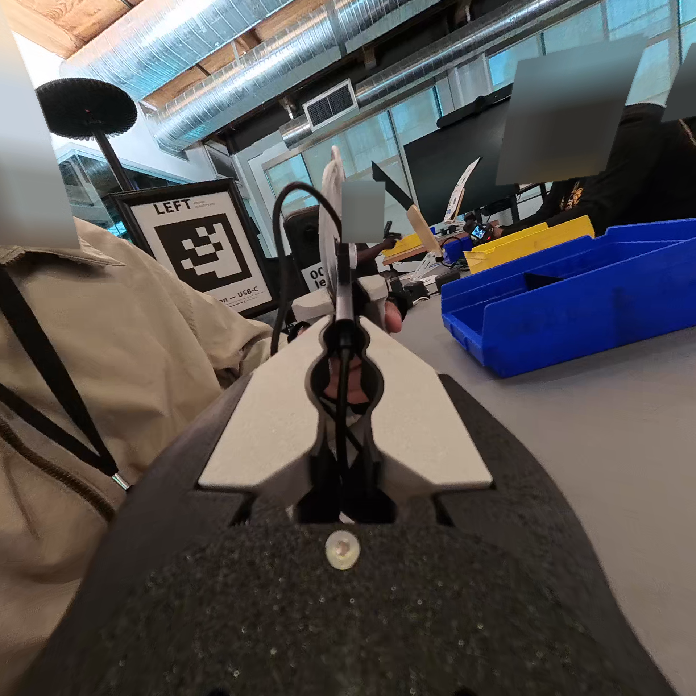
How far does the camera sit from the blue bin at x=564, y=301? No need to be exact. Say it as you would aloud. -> Thirty-two centimetres.
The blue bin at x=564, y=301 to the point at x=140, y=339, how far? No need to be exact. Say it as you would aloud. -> Forty-seven centimetres.
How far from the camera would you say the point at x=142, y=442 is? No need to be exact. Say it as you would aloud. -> Twenty-nine centimetres.
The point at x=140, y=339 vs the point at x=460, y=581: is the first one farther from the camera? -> Yes.
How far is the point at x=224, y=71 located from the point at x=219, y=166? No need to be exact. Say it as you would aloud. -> One hundred fifty-five centimetres.
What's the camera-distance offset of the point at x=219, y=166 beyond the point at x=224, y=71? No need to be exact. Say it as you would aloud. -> One hundred forty centimetres.
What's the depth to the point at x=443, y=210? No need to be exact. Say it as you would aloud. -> Three hundred fifty-eight centimetres.
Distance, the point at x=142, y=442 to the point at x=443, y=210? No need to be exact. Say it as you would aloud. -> Three hundred ninety-nine centimetres.
